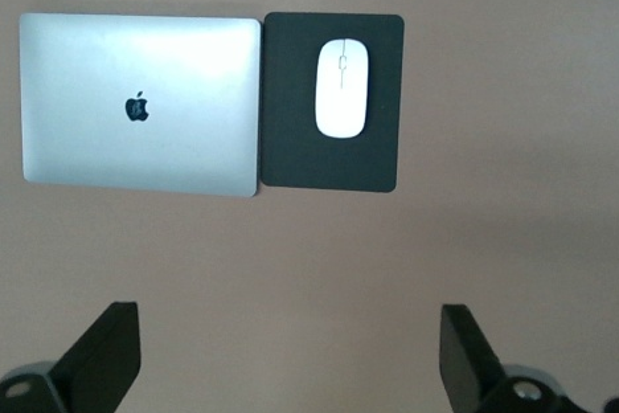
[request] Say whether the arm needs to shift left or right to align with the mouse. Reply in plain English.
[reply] Right for the mouse.
